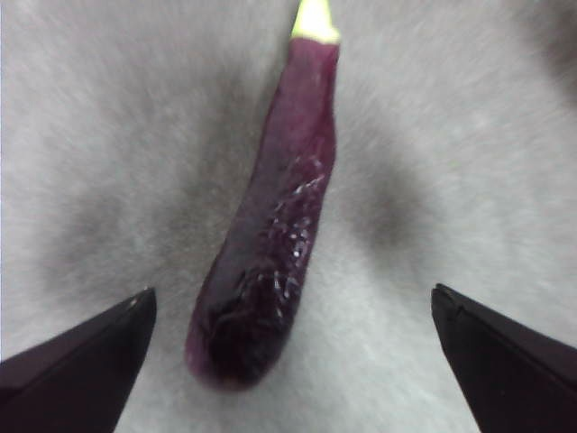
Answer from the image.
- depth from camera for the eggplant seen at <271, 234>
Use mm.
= 169
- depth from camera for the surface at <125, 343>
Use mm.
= 110
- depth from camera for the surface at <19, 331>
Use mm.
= 193
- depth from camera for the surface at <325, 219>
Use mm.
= 204
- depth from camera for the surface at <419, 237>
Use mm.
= 203
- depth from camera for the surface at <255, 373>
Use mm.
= 164
